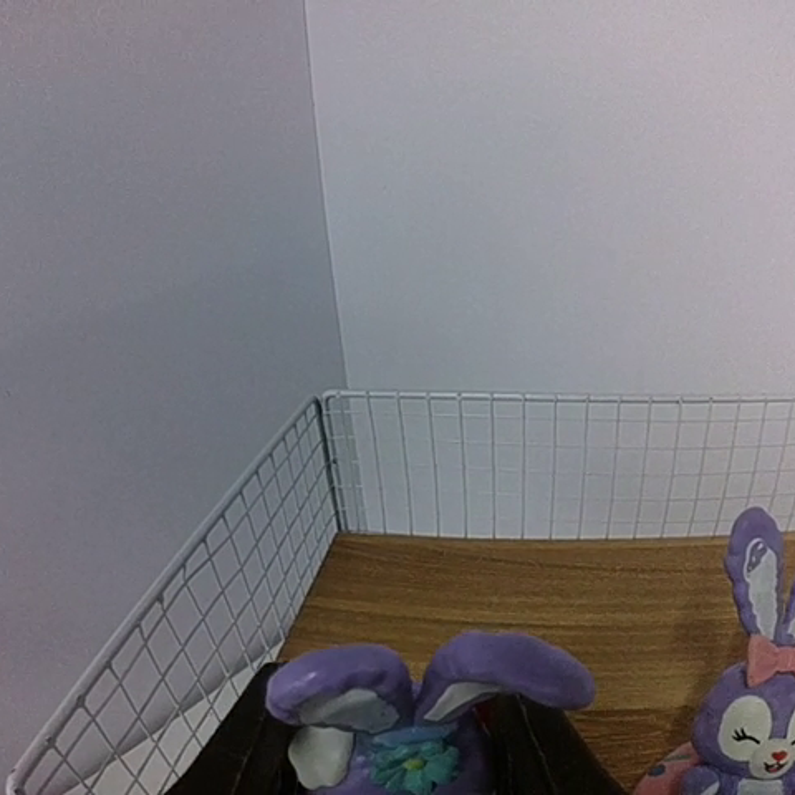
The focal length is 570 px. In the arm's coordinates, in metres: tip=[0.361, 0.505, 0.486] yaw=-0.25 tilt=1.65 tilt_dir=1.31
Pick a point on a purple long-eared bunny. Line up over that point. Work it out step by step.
Purple long-eared bunny: at (381, 732)
Where the gripper would land: below the picture
Error right in the picture ≈ -0.001 m
Error up in the picture ≈ -0.016 m, ignoring height (the point only appears above the landing spot because of the viewpoint)
Picture right, in the arm's axes = (cos(yaw), sin(yaw)) = (cos(-0.25), sin(-0.25)) = (0.969, -0.247)
Picture up, in the arm's axes = (-sin(yaw), cos(yaw)) = (0.247, 0.969)
Move = error right * picture right + error up * picture up = -0.001 * (0.969, -0.247) + (-0.016) * (0.247, 0.969) = (-0.005, -0.015) m
New position = tip + move = (0.361, 0.505) + (-0.005, -0.015) = (0.356, 0.490) m
Distance to move = sqrt((-0.005)^2 + (-0.015)^2) = 0.016 m
Already lined up (within 0.02 m)? 0.016 < 0.02, so yes
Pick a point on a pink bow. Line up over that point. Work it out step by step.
Pink bow: at (767, 661)
Where the gripper would land: below the picture
Error right in the picture ≈ 0.085 m
Error up in the picture ≈ 0.005 m
Picture right, in the arm's axes = (cos(yaw), sin(yaw)) = (cos(-0.25), sin(-0.25)) = (0.969, -0.247)
Picture up, in the arm's axes = (-sin(yaw), cos(yaw)) = (0.247, 0.969)
Move = error right * picture right + error up * picture up = 0.085 * (0.969, -0.247) + 0.005 * (0.247, 0.969) = (0.084, -0.016) m
New position = tip + move = (0.361, 0.505) + (0.084, -0.016) = (0.445, 0.489) m
Distance to move = sqrt(0.084^2 + (-0.016)^2) = 0.086 m
Already lined up (within 0.02 m)? 0.086 >= 0.02, so no
